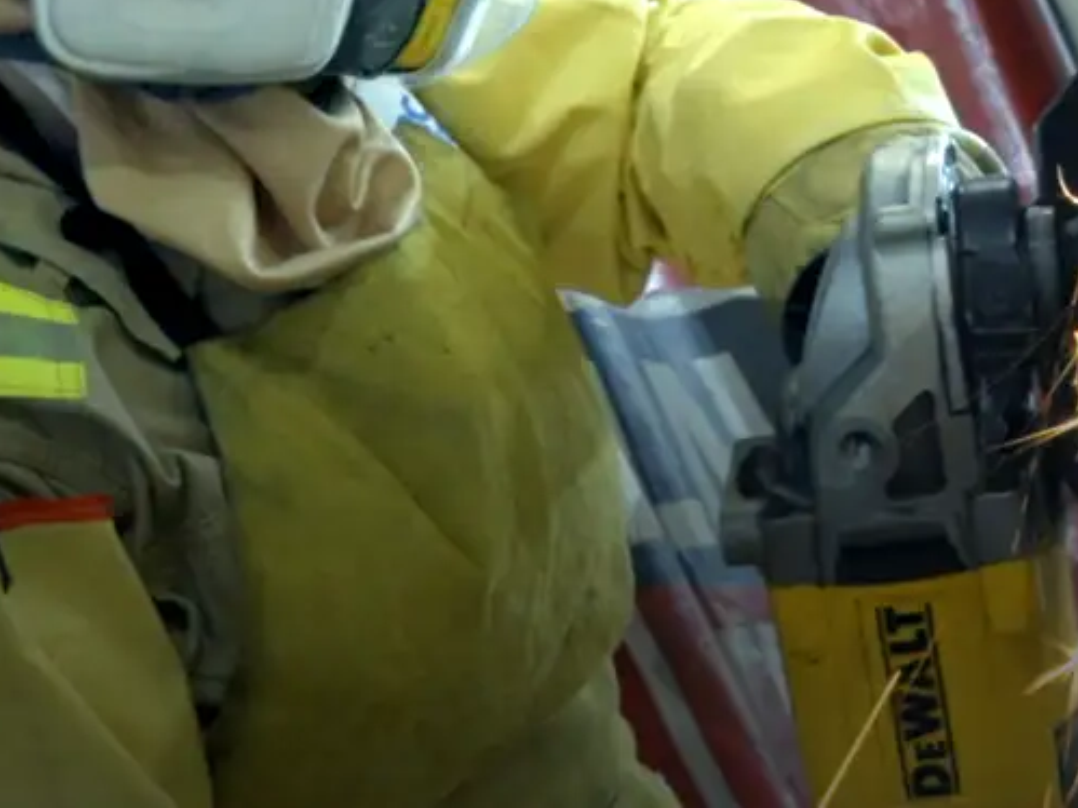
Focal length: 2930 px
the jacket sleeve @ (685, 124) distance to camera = 1.29 metres.
